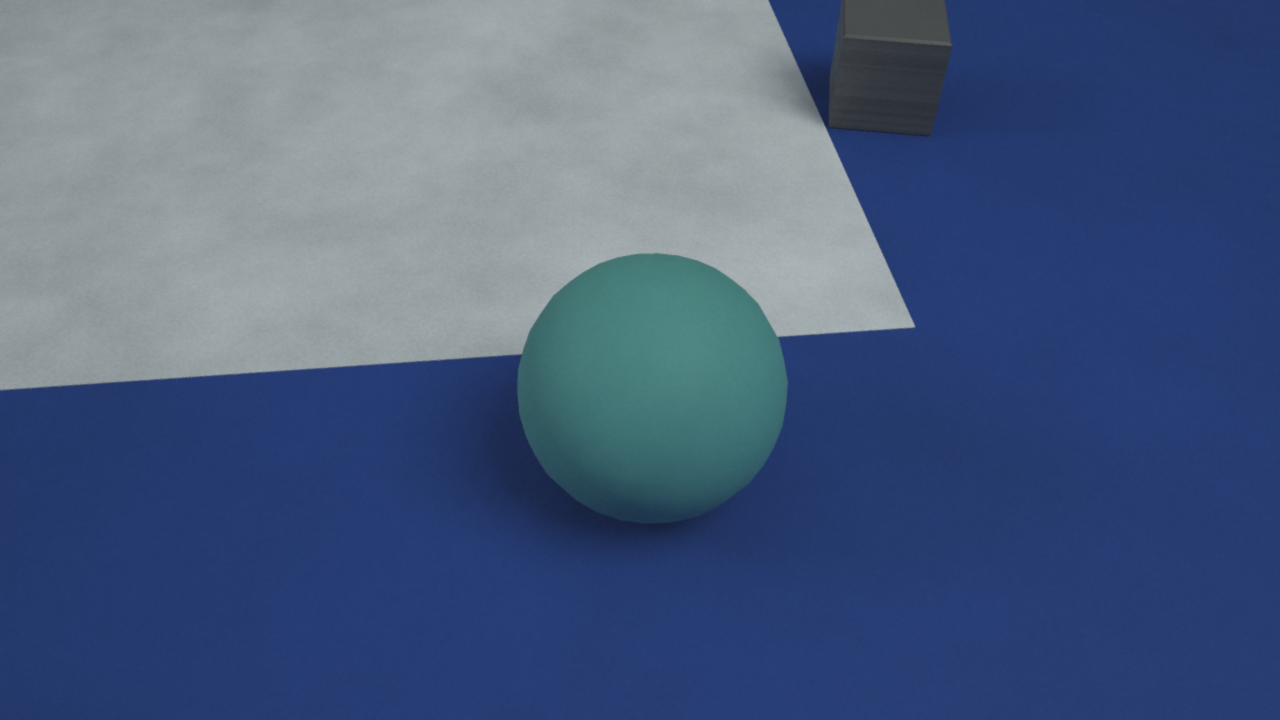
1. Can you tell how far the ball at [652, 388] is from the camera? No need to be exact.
approx. 20 cm
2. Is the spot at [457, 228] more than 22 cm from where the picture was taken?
yes
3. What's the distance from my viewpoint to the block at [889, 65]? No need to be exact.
approx. 33 cm
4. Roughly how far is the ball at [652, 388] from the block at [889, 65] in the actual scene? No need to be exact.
approx. 19 cm
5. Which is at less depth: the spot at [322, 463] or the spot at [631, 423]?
the spot at [631, 423]
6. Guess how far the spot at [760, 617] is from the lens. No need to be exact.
approx. 22 cm
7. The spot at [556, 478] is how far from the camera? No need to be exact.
approx. 21 cm
